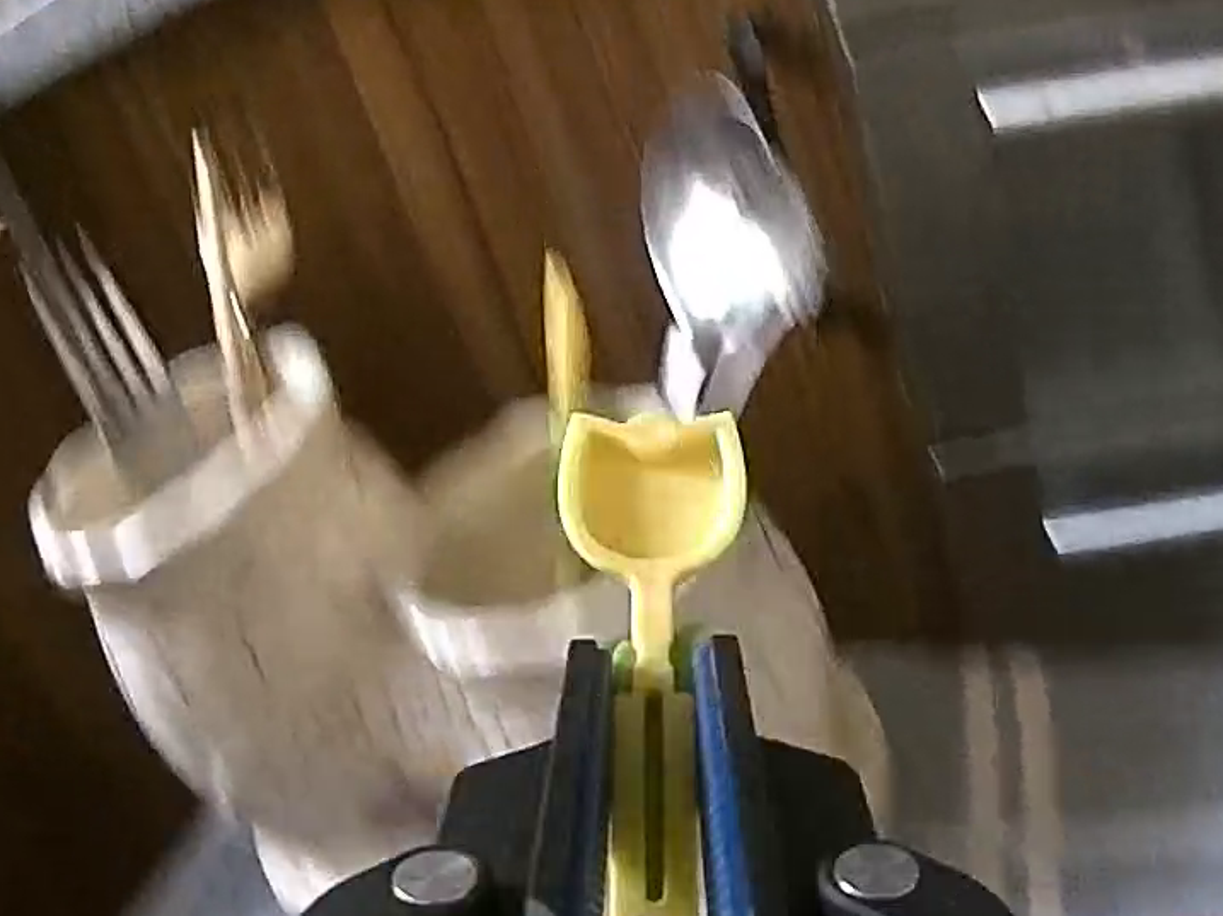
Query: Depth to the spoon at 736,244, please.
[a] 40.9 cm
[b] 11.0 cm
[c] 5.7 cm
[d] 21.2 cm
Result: d
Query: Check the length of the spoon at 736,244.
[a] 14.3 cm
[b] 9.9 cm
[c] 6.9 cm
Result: c
